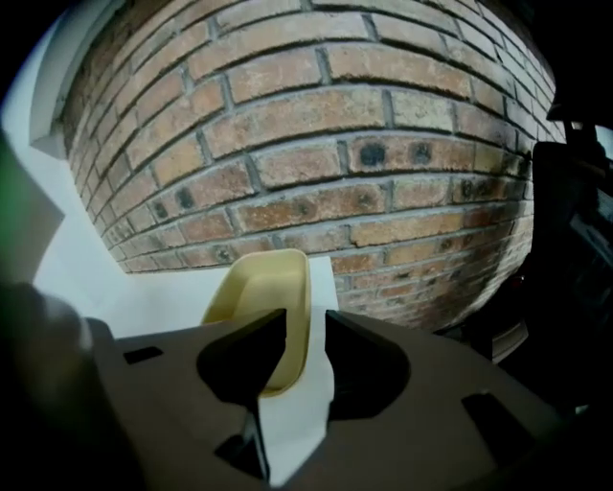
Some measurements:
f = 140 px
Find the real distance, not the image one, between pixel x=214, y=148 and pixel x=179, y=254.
25 centimeters

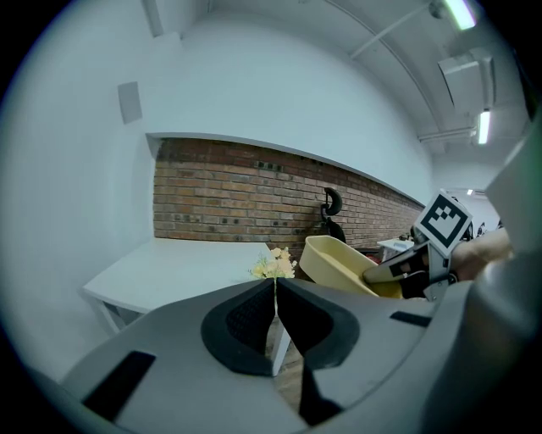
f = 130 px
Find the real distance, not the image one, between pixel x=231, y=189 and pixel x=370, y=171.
126 centimeters

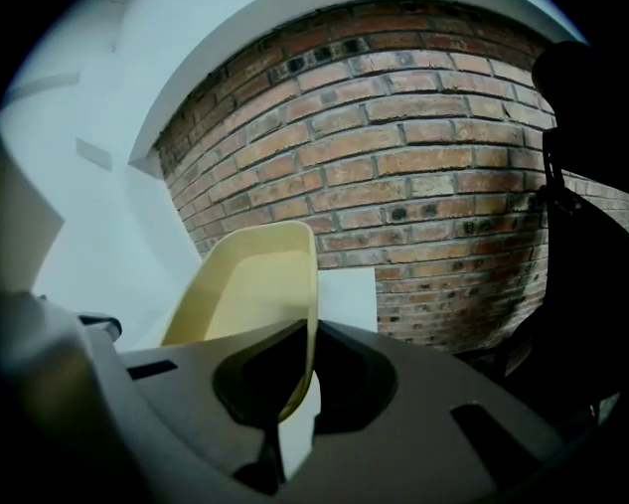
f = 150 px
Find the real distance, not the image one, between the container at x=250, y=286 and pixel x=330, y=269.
33 centimeters

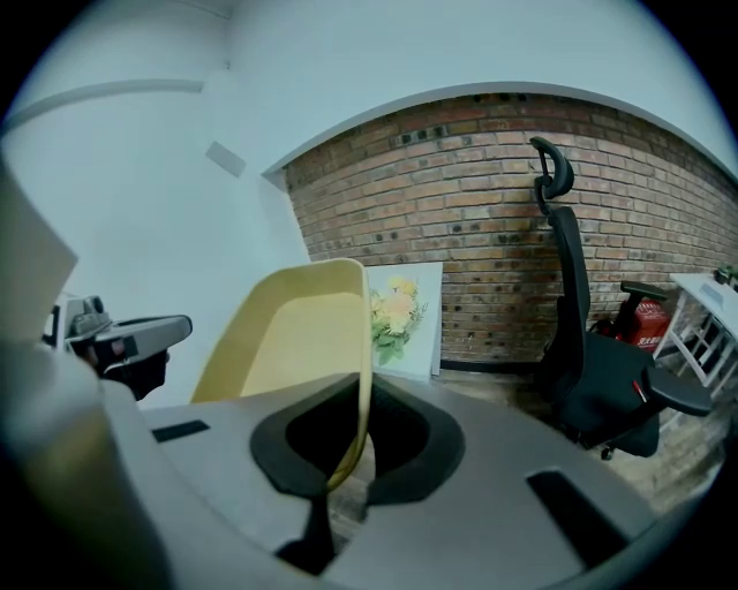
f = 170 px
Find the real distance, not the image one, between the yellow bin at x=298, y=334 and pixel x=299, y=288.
5 centimeters

